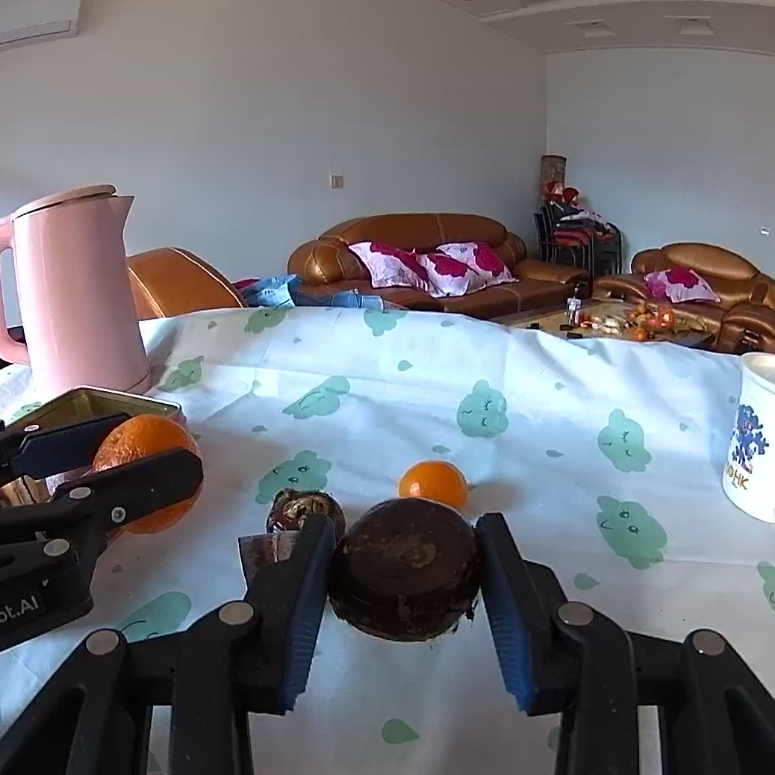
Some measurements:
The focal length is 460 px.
Grasp planning: width of the dark brown fruit at (x=405, y=572), in centimetres?
=> 3.5 centimeters.
Which lies at the greater depth: the pink kettle or the dark brown fruit at (x=405, y=572)?
=> The pink kettle.
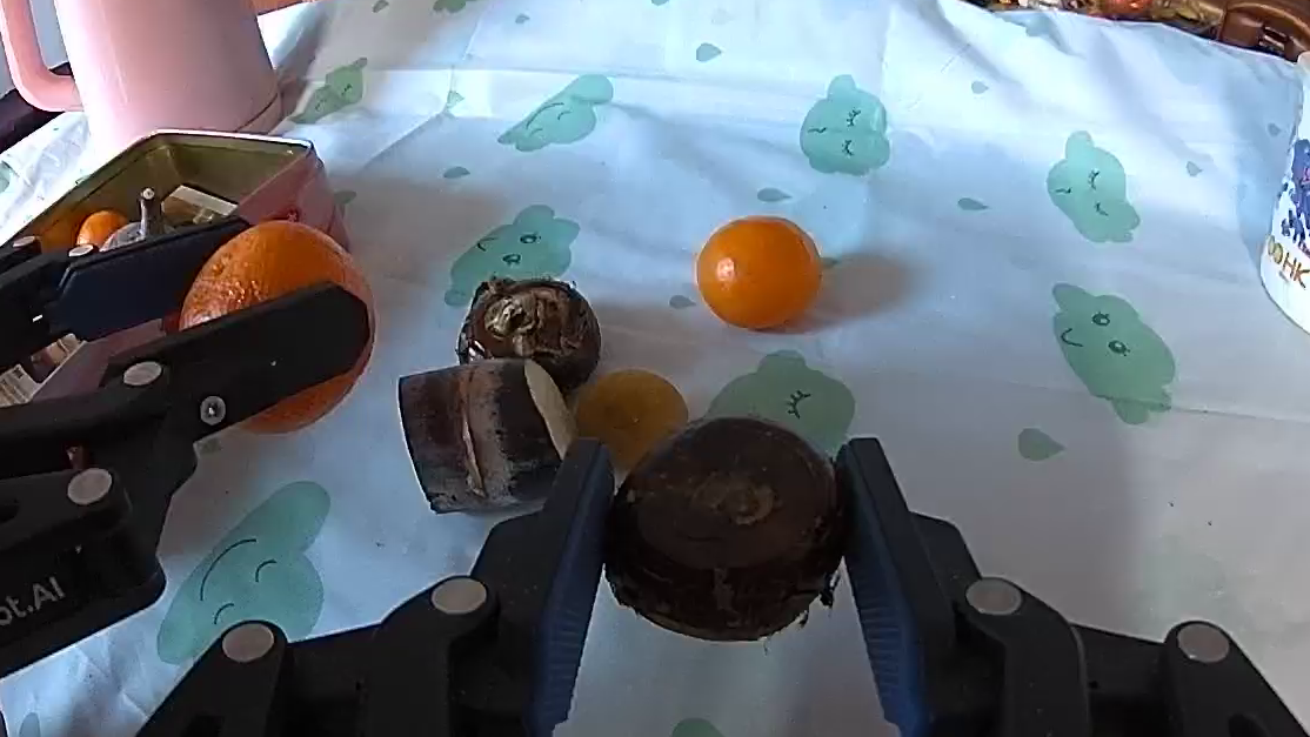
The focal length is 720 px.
Grasp planning: width of the bright orange at (x=759, y=266), in centimetres?
=> 3.9 centimeters.
Which lies at the greater depth: the tall pink kettle or the bright orange at (x=759, y=266)?
=> The tall pink kettle.
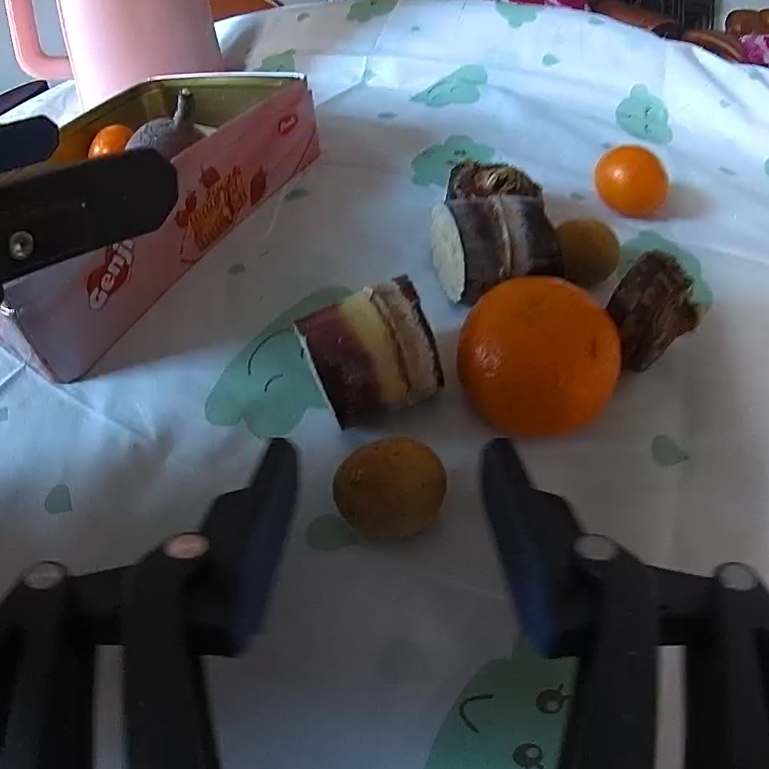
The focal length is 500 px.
Grasp planning: width of the greenish-brown round fruit at (x=391, y=483), in centimetres?
=> 2.7 centimeters.
Which lies at the greater depth: the bright orange at (x=630, y=175) or the larger orange at (x=535, y=347)?
=> The bright orange.
